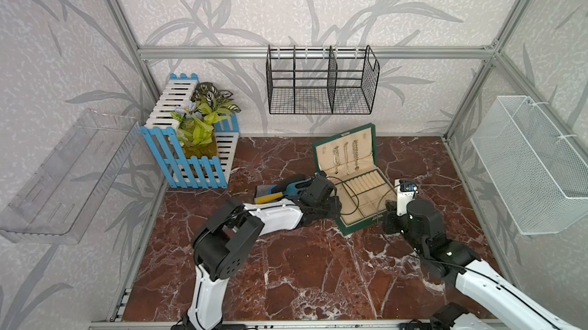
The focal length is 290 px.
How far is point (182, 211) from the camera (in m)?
1.004
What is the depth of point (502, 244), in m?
0.963
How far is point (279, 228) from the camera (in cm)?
65.0
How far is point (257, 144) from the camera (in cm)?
120.4
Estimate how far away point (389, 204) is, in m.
0.769
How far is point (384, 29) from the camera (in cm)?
93.0
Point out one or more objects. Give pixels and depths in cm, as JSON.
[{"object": "black wire basket", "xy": [301, 80], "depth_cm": 107.5}, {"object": "artificial plant in amber vase", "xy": [197, 119], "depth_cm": 89.9}, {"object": "blue white picket fence planter", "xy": [160, 134], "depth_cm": 86.7}, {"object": "white mesh basket", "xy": [548, 189], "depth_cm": 63.5}]
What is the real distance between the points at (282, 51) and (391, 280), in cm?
79.0
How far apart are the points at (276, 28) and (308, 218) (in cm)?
61.4
